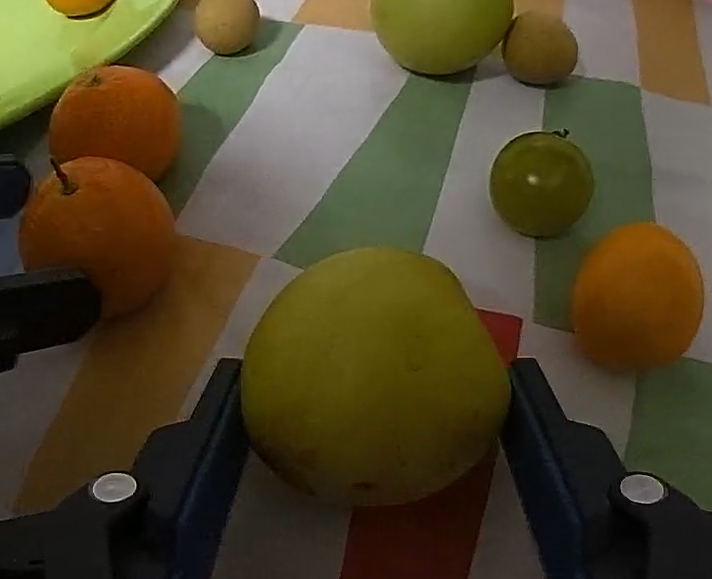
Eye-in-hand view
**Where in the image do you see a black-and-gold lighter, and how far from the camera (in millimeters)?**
I don't see a black-and-gold lighter.

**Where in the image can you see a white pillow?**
I can't see the white pillow here.

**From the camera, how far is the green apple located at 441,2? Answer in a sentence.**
Judging by eye, the green apple located at 441,2 is 174 mm from the camera.

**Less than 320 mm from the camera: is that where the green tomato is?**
yes

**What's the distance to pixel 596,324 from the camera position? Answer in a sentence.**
Seen from the camera, pixel 596,324 lies at a depth of 127 mm.

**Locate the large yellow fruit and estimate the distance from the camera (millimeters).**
374,385, 93 mm

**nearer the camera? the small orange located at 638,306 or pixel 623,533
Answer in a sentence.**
Of pixel 623,533 and the small orange located at 638,306, the one nearer the lens is pixel 623,533.

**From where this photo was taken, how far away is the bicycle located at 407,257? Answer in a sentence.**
This image doesn't seem to have a bicycle in it.

